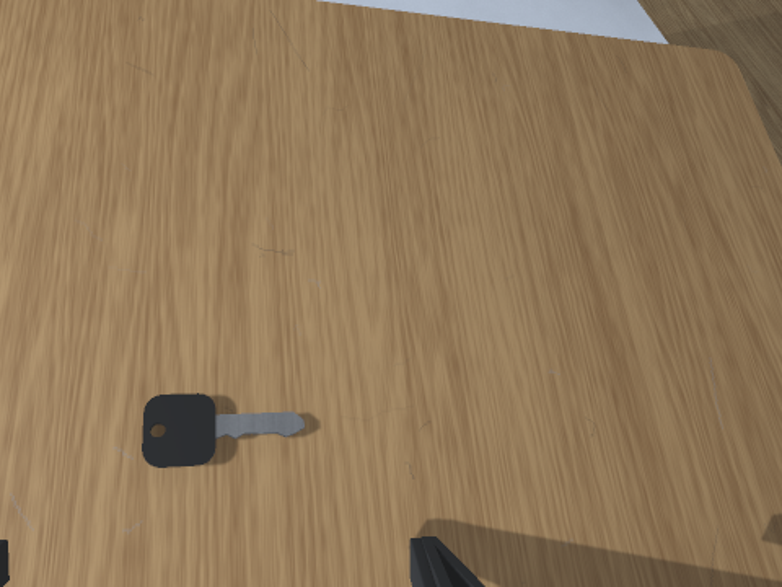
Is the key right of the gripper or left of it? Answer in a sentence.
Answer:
The lateral correction needed for the key is to the left.
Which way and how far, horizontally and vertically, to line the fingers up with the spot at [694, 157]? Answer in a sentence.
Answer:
The horizontal and vertical correction to target the spot at [694, 157] is 17.5 cm right and 9.6 cm up.
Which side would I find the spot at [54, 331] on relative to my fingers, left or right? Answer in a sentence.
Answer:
Relative to the end effector, the spot at [54, 331] falls on the left.
